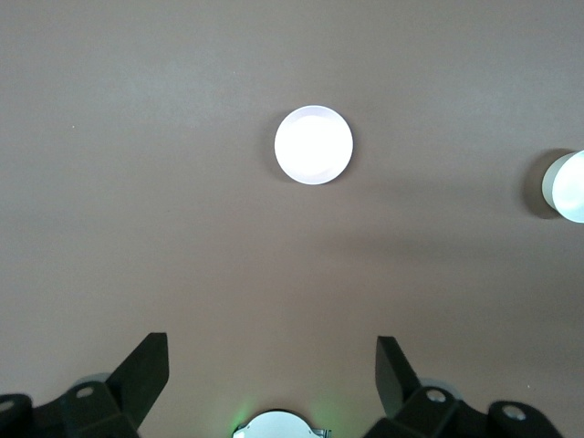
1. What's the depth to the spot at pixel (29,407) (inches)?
about 4.2 inches
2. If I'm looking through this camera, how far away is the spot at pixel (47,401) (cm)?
about 72.0 centimeters
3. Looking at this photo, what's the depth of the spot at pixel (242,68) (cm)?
about 56.0 centimeters
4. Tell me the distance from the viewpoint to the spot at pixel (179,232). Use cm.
about 62.6 centimeters
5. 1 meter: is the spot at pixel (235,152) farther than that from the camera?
nope
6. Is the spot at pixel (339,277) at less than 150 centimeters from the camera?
yep
